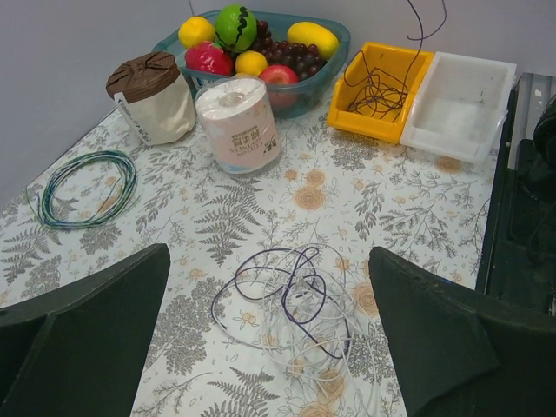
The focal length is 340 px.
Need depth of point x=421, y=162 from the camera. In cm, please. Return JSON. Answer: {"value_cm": 52.6}
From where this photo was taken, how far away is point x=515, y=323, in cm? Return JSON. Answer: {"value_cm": 6.5}
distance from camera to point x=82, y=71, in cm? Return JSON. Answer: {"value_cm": 65.3}
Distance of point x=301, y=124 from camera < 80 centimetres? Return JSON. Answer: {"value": true}
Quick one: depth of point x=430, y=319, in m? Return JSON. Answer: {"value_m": 0.092}
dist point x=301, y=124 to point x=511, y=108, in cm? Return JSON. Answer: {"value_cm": 36.9}
